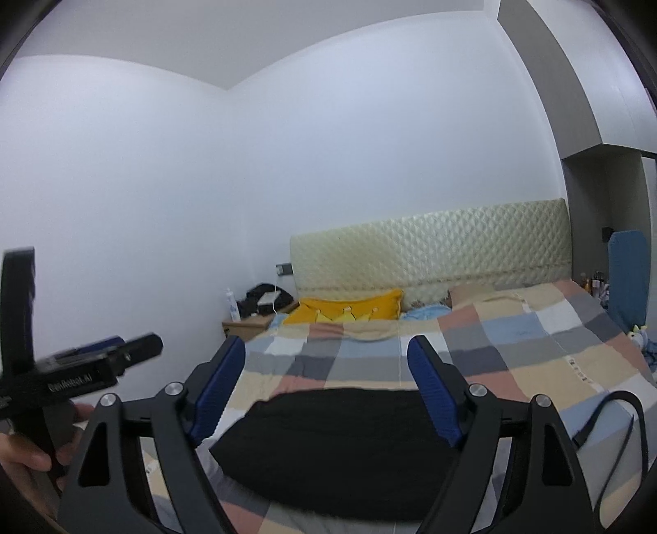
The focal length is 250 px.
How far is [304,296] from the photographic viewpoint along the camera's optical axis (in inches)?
65.32

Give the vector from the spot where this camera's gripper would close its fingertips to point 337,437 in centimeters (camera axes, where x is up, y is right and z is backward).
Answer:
(-26.7, 1.9, -26.0)

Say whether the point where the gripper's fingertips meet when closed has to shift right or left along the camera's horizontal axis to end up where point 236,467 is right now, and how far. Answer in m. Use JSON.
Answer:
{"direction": "left", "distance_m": 0.177}

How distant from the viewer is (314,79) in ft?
4.626

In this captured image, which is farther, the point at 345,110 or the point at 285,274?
the point at 285,274

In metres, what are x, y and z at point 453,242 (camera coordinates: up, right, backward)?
(0.149, 0.680, -1.222)

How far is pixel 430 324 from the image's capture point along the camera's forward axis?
1057 millimetres

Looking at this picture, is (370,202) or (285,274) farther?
(285,274)

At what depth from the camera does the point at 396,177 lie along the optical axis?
135.7 cm

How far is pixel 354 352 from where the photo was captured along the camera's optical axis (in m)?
1.002

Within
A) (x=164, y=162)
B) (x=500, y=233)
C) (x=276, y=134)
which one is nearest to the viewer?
(x=500, y=233)

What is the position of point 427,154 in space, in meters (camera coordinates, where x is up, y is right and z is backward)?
(0.666, 0.577, -1.253)

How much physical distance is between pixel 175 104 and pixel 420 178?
1.740m

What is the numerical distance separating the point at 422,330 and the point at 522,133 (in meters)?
1.299

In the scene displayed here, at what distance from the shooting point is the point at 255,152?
5.652 feet

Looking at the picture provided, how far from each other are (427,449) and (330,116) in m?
1.725

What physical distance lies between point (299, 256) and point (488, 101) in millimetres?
1597

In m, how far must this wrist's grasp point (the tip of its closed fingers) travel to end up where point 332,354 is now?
0.940

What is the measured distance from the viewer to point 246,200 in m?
1.844

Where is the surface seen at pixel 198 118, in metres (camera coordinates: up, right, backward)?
(1.154, -0.960, -1.475)

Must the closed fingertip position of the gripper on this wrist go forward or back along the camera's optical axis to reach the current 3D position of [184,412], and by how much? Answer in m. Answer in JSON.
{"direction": "back", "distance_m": 0.062}

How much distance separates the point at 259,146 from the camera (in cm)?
169.7

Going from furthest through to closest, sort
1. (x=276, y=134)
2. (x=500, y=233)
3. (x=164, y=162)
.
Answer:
(x=276, y=134) → (x=164, y=162) → (x=500, y=233)

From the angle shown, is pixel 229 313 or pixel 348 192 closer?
pixel 348 192

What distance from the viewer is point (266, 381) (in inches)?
34.06

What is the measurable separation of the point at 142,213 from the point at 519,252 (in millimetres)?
2097

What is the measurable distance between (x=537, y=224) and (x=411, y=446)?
50.80 inches
